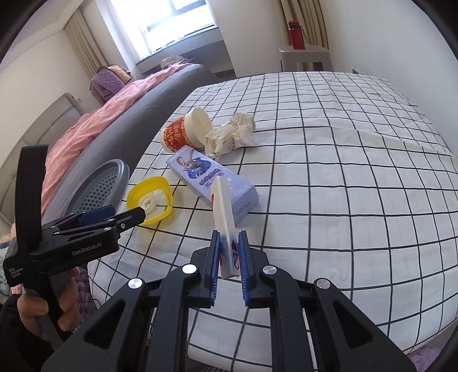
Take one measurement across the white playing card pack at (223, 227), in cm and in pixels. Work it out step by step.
Real size ≈ 1.4 cm
Endpoints: (215, 228), (234, 226)
Size in pixels = sqrt((234 - 215)^2 + (228 - 226)^2) = 19 px
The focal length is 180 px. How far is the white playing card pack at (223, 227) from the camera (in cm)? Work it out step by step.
Distance from the camera = focal length * real size / size in pixels = 180 * 1.4 / 19 = 13.3 cm
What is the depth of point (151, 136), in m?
0.658
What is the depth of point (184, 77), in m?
0.838
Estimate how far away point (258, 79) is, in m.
0.469
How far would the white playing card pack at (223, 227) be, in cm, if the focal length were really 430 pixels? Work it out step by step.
Distance from the camera = focal length * real size / size in pixels = 430 * 1.4 / 19 = 31.7 cm
